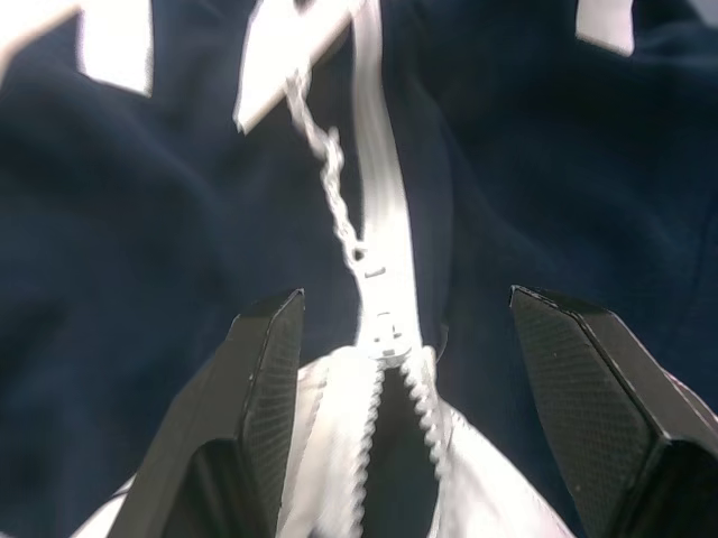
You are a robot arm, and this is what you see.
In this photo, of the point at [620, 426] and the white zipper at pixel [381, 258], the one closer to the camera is the point at [620, 426].
